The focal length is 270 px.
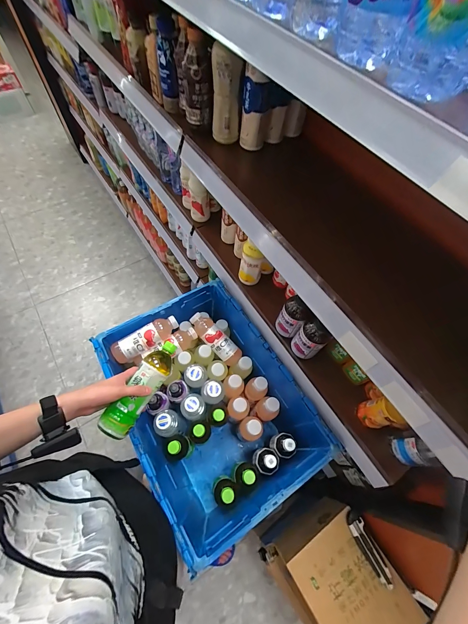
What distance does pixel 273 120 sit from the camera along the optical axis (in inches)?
24.97

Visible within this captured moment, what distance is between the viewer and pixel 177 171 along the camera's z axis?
0.955 metres

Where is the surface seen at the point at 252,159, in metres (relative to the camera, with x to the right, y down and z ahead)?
(0.047, -0.389, 0.680)

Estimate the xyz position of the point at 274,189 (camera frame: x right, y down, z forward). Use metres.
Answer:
(0.109, -0.329, 0.713)

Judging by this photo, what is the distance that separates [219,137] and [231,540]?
2.968 ft

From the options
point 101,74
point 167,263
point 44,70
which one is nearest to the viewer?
point 101,74

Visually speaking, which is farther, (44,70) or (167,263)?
(44,70)

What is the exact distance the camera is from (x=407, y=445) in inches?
22.08

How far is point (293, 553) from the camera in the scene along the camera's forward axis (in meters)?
0.656

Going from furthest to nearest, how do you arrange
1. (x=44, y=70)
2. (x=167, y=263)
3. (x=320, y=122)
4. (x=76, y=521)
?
(x=44, y=70)
(x=167, y=263)
(x=320, y=122)
(x=76, y=521)

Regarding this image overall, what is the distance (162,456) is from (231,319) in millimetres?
450

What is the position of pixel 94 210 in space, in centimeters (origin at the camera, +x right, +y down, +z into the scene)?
(-105.7, -76.8, 201.6)

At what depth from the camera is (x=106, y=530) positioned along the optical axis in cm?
30.0

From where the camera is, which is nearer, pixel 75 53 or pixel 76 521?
pixel 76 521

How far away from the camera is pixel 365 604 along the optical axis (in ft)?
1.974

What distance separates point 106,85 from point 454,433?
1.707 metres

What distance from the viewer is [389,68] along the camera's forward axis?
25.3 cm

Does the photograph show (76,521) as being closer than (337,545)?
Yes

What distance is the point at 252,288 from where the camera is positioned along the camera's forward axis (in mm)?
947

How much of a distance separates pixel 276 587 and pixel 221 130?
5.163 feet

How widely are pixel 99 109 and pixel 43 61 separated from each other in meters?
0.871

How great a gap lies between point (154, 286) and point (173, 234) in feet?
1.665

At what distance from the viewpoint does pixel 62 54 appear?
1437mm
